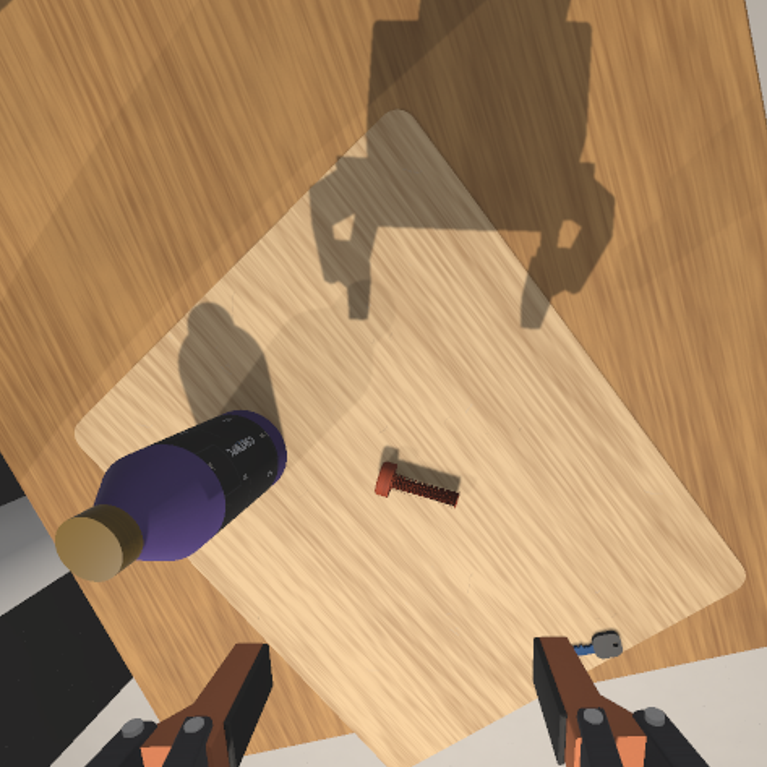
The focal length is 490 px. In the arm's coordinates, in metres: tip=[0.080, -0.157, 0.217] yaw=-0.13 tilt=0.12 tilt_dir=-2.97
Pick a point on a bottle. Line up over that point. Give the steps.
Bottle: pixel (174, 495)
Where the gripper would land: (444, 474)
Offset right in the image ≈ -0.118 m
Offset up in the image ≈ 0.026 m (measured parallel to the ground, though from here the point appears below the landing spot)
Image right, in the arm's axes = (cos(yaw), sin(yaw)) = (cos(-0.13), sin(-0.13)) = (0.992, -0.130)
Image up, in the arm's axes = (-sin(yaw), cos(yaw)) = (0.130, 0.992)
Move = offset right × image right + offset up × image up = -0.118 × (0.992, -0.130) + 0.026 × (0.130, 0.992) = (-0.114, 0.041) m
New position = tip + move = (0.080, -0.157) + (-0.114, 0.041) = (-0.034, -0.116) m
Length of the move = √((-0.114)² + 0.041²) = 0.121 m
Already lined up (within 0.02 m)? 0.121 ≥ 0.02, so no
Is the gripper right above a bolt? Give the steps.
Bolt: pixel (412, 485)
Where the gripper would land: (444, 474)
Offset right in the image ≈ -0.020 m
Offset up in the image ≈ -0.003 m
Image right, in the arm's axes = (cos(yaw), sin(yaw)) = (cos(-0.13), sin(-0.13)) = (0.992, -0.130)
Image up, in the arm's axes = (-sin(yaw), cos(yaw)) = (0.130, 0.992)
Move = offset right × image right + offset up × image up = -0.020 × (0.992, -0.130) + (-0.003) × (0.130, 0.992) = (-0.020, 0.000) m
New position = tip + move = (0.080, -0.157) + (-0.020, 0.000) = (0.060, -0.157) m
Length of the move = √((-0.020)² + 0.000²) = 0.02000 m
Lined up (within 0.02 m)? 0.02000 ≥ 0.02, so no
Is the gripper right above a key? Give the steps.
Key: pixel (602, 646)
Where the gripper would land: (444, 474)
Offset right in the image ≈ 0.110 m
Offset up in the image ≈ -0.125 m
Image right, in the arm's axes = (cos(yaw), sin(yaw)) = (cos(-0.13), sin(-0.13)) = (0.992, -0.130)
Image up, in the arm's axes = (-sin(yaw), cos(yaw)) = (0.130, 0.992)
Move = offset right × image right + offset up × image up = 0.110 × (0.992, -0.130) + (-0.125) × (0.130, 0.992) = (0.093, -0.138) m
New position = tip + move = (0.080, -0.157) + (0.093, -0.138) = (0.173, -0.295) m
Length of the move = √(0.093² + (-0.138)²) = 0.166 m
Lined up (within 0.02 m)? 0.166 ≥ 0.02, so no
